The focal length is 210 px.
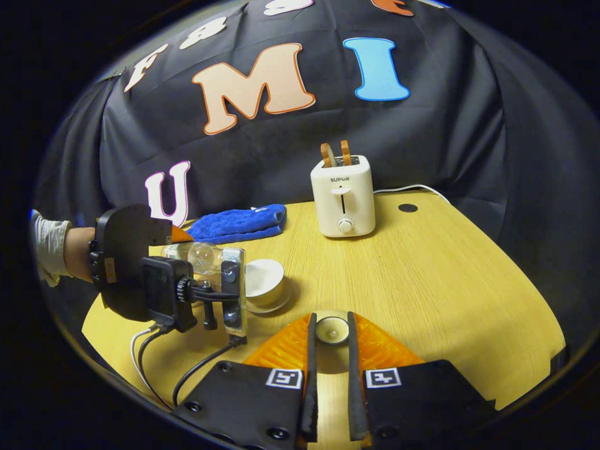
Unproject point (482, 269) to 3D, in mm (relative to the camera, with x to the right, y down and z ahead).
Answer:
(299, 83, 222)

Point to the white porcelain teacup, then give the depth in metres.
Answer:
(263,282), 0.279 metres

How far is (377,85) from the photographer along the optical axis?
42.1cm

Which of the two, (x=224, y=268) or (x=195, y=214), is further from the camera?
(x=195, y=214)

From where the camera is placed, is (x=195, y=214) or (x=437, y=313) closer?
(x=437, y=313)

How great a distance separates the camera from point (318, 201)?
16.06 inches

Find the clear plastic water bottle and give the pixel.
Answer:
[198,255]

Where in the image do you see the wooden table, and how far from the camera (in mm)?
(444, 294), 213 mm

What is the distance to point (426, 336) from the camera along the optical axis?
167 mm

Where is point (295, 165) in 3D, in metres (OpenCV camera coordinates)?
(-0.018, -0.221, 0.632)

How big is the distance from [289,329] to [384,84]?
0.67 m

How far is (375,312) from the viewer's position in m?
0.23

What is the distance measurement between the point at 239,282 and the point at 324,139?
0.54m

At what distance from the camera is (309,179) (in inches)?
25.56

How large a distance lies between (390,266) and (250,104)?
0.65 metres

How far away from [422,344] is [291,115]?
0.68 m

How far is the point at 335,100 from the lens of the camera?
19.17 inches

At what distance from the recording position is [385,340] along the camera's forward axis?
9.3cm

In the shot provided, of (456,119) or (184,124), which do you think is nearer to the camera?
(456,119)

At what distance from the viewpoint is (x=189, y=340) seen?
0.24m

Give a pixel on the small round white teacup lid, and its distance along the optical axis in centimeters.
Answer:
(332, 329), 12.2 centimeters
